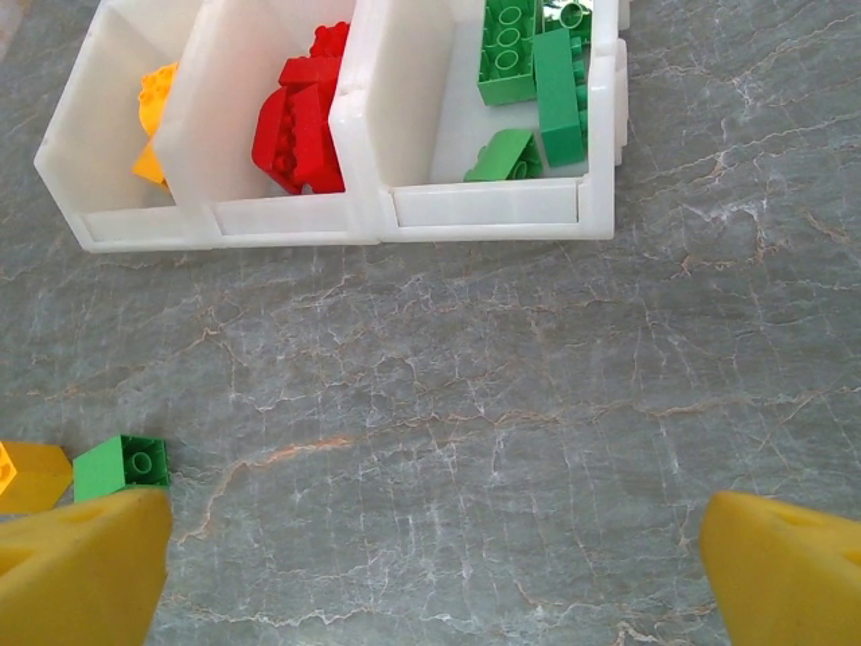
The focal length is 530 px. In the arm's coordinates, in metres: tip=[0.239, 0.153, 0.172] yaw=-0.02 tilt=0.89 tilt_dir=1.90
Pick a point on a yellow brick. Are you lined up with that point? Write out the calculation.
Yellow brick: pixel (34, 470)
Spot straight below the gripper: (578, 518)
Gap right in the image ≈ -0.325 m
Gap up in the image ≈ 0.028 m
Image right, in the arm's axes = (cos(yaw), sin(yaw)) = (cos(-0.02), sin(-0.02)) = (1.000, -0.020)
Image up, in the arm's axes = (-sin(yaw), cos(yaw)) = (0.020, 1.000)
Move = gap right × image right + gap up × image up = -0.325 × (1.000, -0.020) + 0.028 × (0.020, 1.000) = (-0.324, 0.035) m
Goal = tip + move = (0.239, 0.153) + (-0.324, 0.035) = (-0.085, 0.188) m
Distance to move = √((-0.324)² + 0.035²) = 0.326 m
Lined up (within 0.02 m)? 0.326 ≥ 0.02, so no
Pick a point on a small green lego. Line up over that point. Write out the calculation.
Small green lego: pixel (509, 158)
Spot straight below the gripper: (578, 518)
Gap right in the image ≈ -0.011 m
Gap up in the image ≈ 0.168 m
Image right, in the arm's axes = (cos(yaw), sin(yaw)) = (cos(-0.02), sin(-0.02)) = (1.000, -0.020)
Image up, in the arm's axes = (-sin(yaw), cos(yaw)) = (0.020, 1.000)
Move = gap right × image right + gap up × image up = -0.011 × (1.000, -0.020) + 0.168 × (0.020, 1.000) = (-0.008, 0.168) m
Goal = tip + move = (0.239, 0.153) + (-0.008, 0.168) = (0.231, 0.321) m
Distance to move = √((-0.008)² + 0.168²) = 0.168 m
Already lined up (within 0.02 m)? 0.168 ≥ 0.02, so no
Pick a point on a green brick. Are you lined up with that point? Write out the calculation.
Green brick: pixel (127, 460)
Spot straight below the gripper: (578, 518)
Gap right in the image ≈ -0.246 m
Gap up in the image ≈ 0.031 m
Image right, in the arm's axes = (cos(yaw), sin(yaw)) = (cos(-0.02), sin(-0.02)) = (1.000, -0.020)
Image up, in the arm's axes = (-sin(yaw), cos(yaw)) = (0.020, 1.000)
Move = gap right × image right + gap up × image up = -0.246 × (1.000, -0.020) + 0.031 × (0.020, 1.000) = (-0.245, 0.036) m
Goal = tip + move = (0.239, 0.153) + (-0.245, 0.036) = (-0.006, 0.189) m
Distance to move = √((-0.245)² + 0.036²) = 0.248 m
Lined up (within 0.02 m)? 0.248 ≥ 0.02, so no
